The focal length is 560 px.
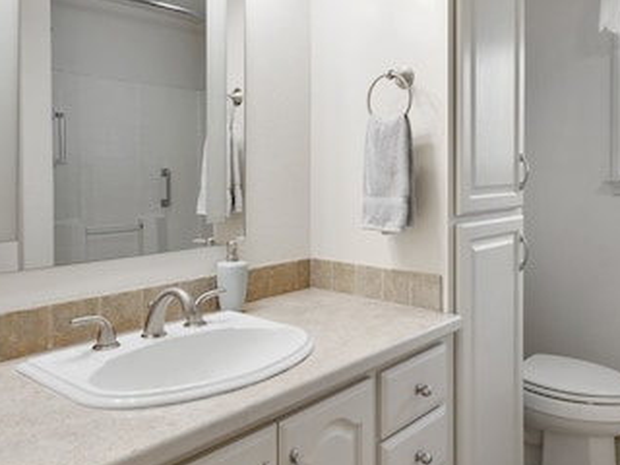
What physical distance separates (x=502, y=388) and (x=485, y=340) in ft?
0.72

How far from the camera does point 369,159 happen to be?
1.66 m

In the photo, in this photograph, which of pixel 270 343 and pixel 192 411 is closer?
pixel 192 411

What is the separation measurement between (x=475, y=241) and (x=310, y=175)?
62 cm

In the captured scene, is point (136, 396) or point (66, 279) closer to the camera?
point (136, 396)

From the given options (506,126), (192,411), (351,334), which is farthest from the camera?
(506,126)

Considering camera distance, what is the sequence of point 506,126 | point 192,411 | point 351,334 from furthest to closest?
point 506,126 > point 351,334 > point 192,411

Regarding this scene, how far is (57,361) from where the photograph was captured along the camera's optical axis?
1297mm

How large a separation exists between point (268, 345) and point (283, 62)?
924 millimetres

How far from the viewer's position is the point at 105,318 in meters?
1.45

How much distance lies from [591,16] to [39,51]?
231 cm

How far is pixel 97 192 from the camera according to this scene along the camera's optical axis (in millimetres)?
1495

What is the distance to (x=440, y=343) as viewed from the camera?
155 cm

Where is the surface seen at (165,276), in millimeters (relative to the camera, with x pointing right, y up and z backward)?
(-385, -111, -1645)

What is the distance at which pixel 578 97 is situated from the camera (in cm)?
250

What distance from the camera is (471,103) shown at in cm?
159

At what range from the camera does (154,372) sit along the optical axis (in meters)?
1.42

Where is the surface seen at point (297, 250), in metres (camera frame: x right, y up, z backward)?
(-0.03, -0.06, -1.95)

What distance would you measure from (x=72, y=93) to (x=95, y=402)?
74cm

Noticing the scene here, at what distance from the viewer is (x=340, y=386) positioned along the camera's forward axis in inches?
50.2

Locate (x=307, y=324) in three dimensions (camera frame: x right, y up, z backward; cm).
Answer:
(0, -24, -156)

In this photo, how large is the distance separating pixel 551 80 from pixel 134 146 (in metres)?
2.04

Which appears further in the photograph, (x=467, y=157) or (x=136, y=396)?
(x=467, y=157)
